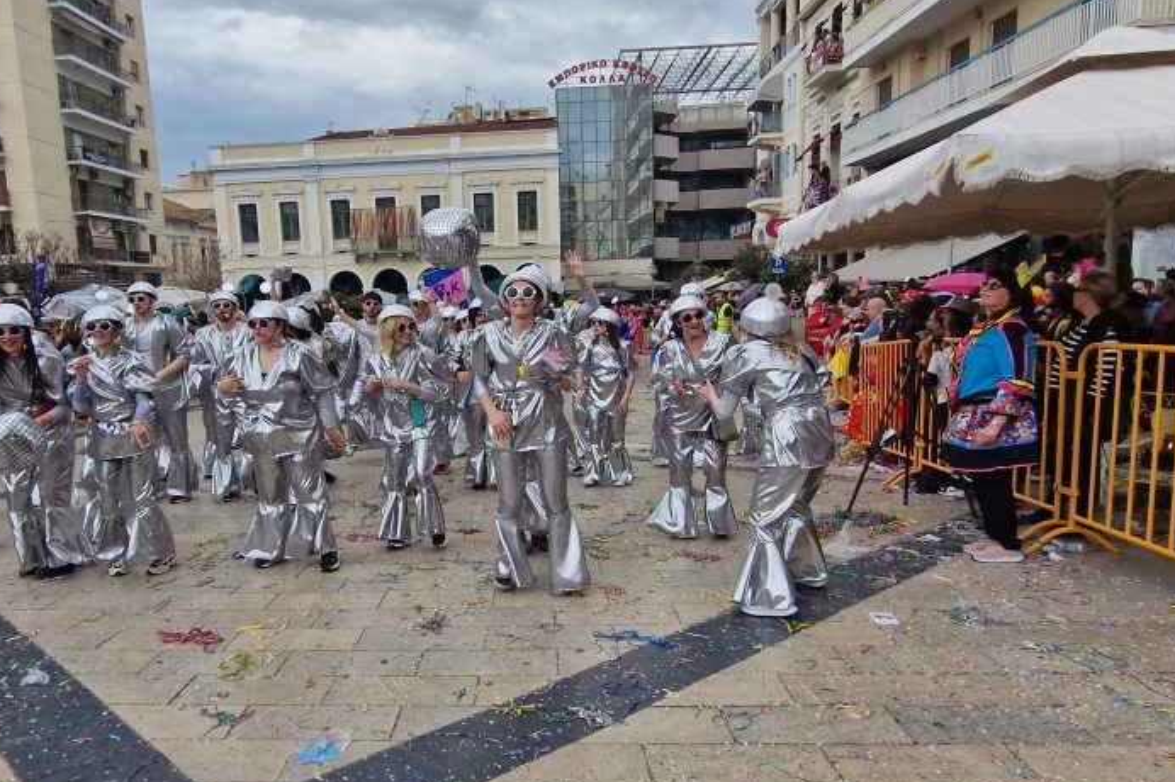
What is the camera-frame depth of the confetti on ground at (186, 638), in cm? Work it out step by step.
Edge pixels: (157, 631), (223, 642)
Physical size across the line of sight: about 35.0 cm
Size in pixels = sqrt((223 - 157)^2 + (642 - 631)^2) = 67 px
Focal length: about 870 px
Depth = focal length * physical size / size in pixels = 870 * 35.0 / 67 = 454.5 cm
